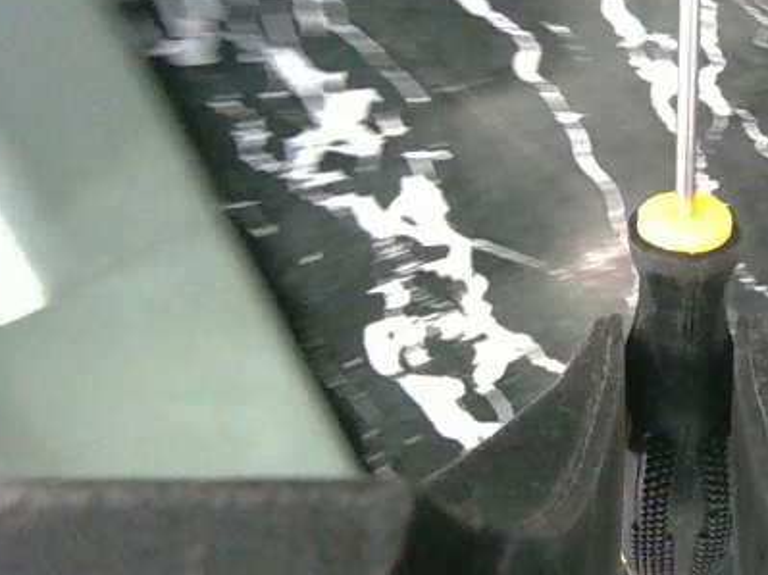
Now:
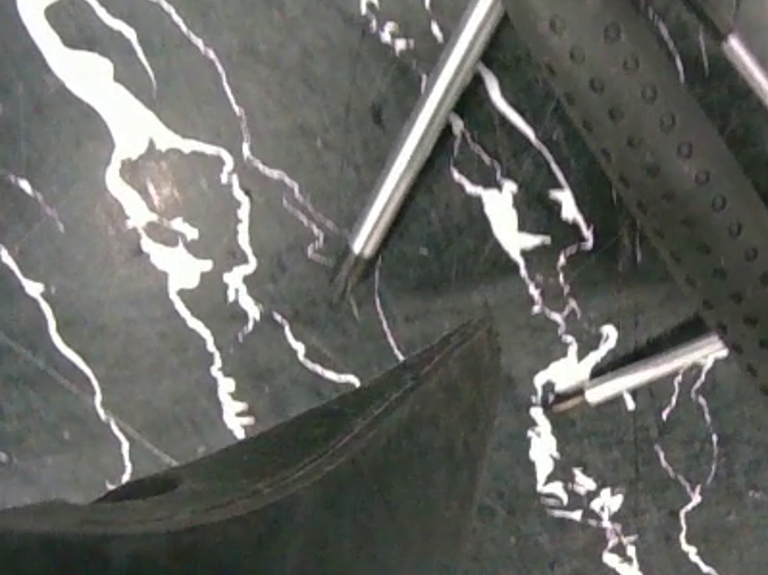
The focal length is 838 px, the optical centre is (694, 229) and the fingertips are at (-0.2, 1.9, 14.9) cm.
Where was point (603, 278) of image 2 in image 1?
out of view
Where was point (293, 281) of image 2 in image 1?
[751, 74]
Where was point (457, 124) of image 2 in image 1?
out of view
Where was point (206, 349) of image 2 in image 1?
[693, 152]
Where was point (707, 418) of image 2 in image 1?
out of view
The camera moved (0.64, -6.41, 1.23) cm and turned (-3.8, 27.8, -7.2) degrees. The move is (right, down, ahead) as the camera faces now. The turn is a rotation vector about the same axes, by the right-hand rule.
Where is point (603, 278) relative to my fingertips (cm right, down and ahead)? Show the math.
In image 1: out of view, so can't triangulate
Depth ≈ 17.4 cm
Right of the camera = (x − centre x) × depth / focal length = (603 − 694) × 17.4 / 838 = -1.9 cm
Down from the camera = (y − centre y) × depth / focal length = (278 − 229) × 17.4 / 838 = 1.0 cm
Offset = (right, down, depth) − fingertips = (-1.9, 1.0, 17.4) − (-0.2, 1.9, 14.9) = (-1.7, -0.9, 2.5) cm
Between the fingers? no
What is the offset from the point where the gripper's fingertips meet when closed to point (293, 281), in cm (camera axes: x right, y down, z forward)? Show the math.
In image 1: (751, 74)
Lens distortion: small
With the camera's turn undone = (751, 74) rotated by (3.8, -27.8, 7.2) degrees = (347, -20)
Shift in y = -20 − 281 = -301 px
Pixels from centre = -20 − 229 = -249 px
Depth = (focal length × move down − pixels from centre × move ahead) / shift = (838 × (-6.41) − (-249) × 1.23) / (-301) = (-5371.58 − (-306.27)) / (-301) = -5065.31 / (-301) = 16.8 cm
Right of the camera = (x − centre x) × depth / focal length = (293 − 694) × 16.8 / 838 = -8.0 cm
Down from the camera = (y − centre y) × depth / focal length = (281 − 229) × 16.8 / 838 = 1.0 cm
Offset = (right, down, depth) − fingertips = (-8.0, 1.0, 16.8) − (-0.2, 1.9, 14.9) = (-7.8, -0.9, 1.9) cm
Between the fingers? no
